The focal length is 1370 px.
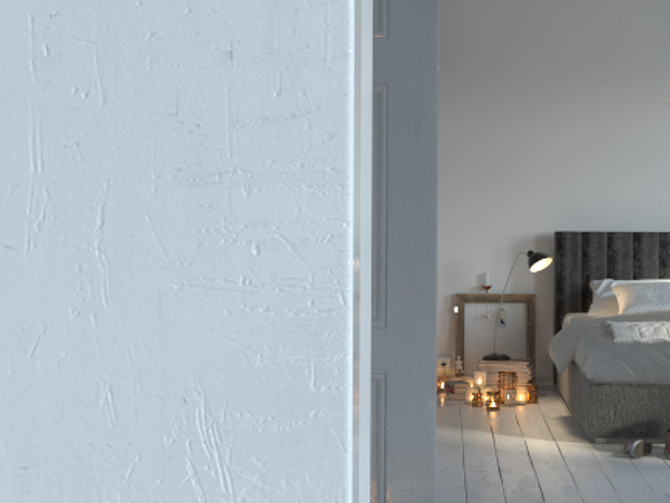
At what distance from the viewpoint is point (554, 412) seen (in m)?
7.97

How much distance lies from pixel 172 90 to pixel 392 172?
302cm

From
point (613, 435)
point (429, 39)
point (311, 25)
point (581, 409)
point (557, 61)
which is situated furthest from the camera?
point (557, 61)

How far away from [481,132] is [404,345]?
5.75 metres

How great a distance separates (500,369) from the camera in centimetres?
859

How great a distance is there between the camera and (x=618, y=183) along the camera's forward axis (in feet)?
29.3

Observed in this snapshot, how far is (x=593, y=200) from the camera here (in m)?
8.97

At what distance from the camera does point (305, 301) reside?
391mm

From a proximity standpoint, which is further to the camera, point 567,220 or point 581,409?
point 567,220

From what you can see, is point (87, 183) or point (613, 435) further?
point (613, 435)

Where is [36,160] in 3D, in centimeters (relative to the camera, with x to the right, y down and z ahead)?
(-8, -3, 40)

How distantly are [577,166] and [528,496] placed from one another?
3.79 m

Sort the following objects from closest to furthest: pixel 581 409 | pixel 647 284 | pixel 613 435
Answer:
pixel 613 435
pixel 581 409
pixel 647 284

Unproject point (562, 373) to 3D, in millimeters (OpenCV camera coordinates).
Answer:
(1406, 756, 8397)

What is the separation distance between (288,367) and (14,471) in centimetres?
8

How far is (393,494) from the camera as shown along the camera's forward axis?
3.42m

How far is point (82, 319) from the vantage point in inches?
15.6

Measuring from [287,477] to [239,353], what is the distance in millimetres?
38

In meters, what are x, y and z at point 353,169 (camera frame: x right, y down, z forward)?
(0.01, -0.02, 0.39)

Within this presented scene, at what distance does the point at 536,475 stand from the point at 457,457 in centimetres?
55

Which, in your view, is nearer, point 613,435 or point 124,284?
point 124,284

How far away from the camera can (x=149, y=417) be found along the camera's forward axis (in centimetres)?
39

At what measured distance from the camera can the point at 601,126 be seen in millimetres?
8940
